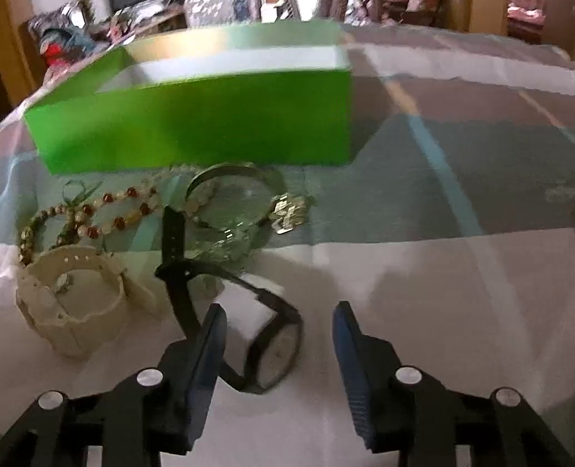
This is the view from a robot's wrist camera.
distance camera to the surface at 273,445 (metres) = 0.12
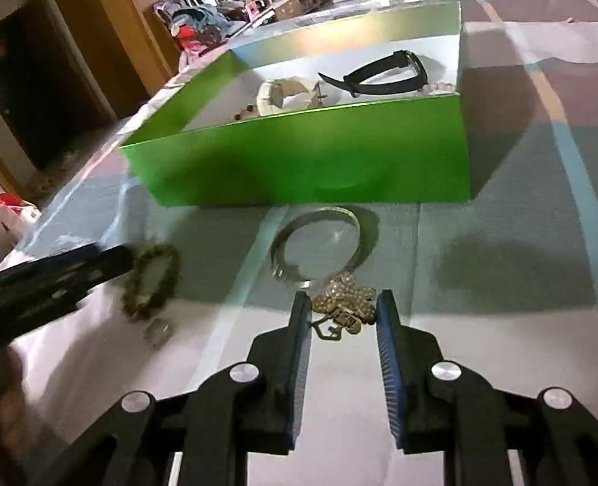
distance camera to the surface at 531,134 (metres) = 0.22
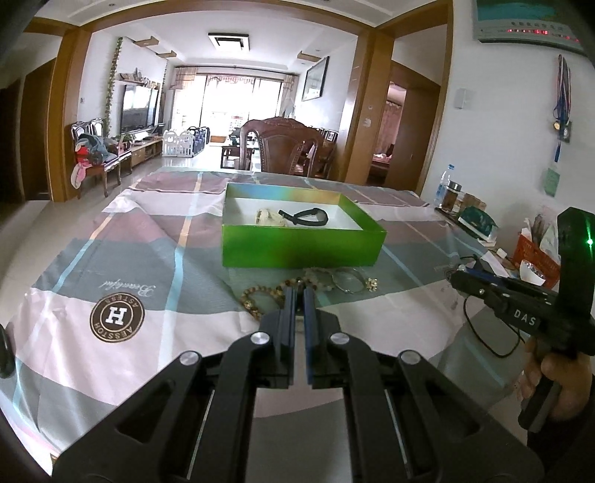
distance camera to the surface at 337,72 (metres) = 2.79
